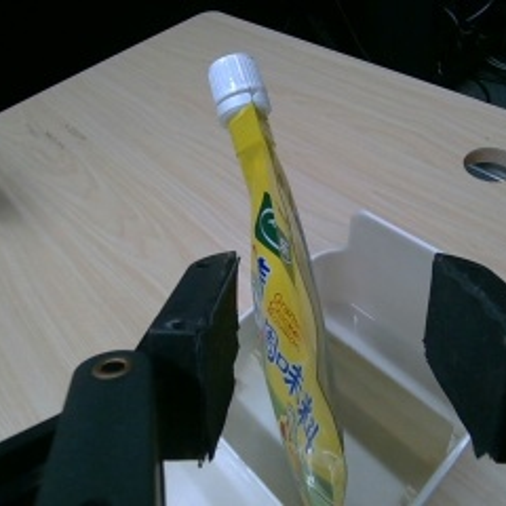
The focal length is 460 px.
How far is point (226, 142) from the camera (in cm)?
49.6
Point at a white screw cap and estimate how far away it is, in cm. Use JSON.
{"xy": [235, 79], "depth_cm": 16.8}
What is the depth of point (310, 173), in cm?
44.5
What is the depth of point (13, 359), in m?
0.351
